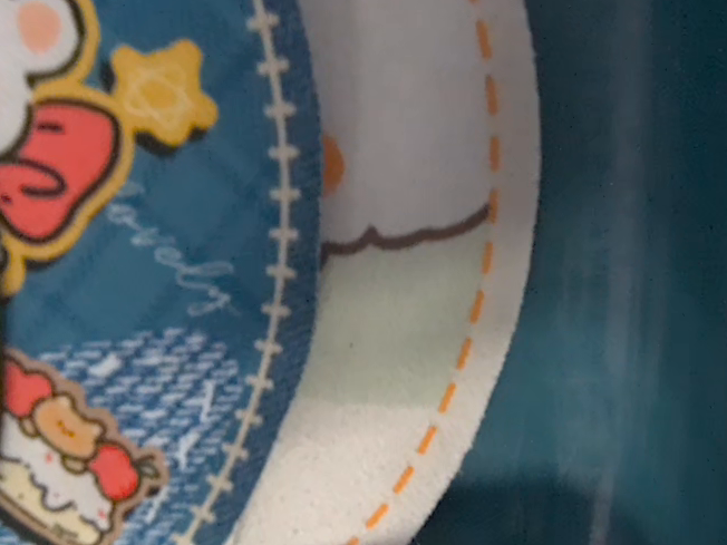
please estimate depth for the point at (254, 454)
[inches]
4.0 inches
Checking: how far is the point at (332, 304) from my camera right now, in inches?
4.3 inches
Would you say the point at (49, 526) sits under 3.2 inches away from the camera? Yes or no?
No
Tell me the distance between the point at (254, 454) and the point at (332, 304). [inches]
0.9 inches
camera to the point at (222, 342) distance pls
[inches]
3.9 inches
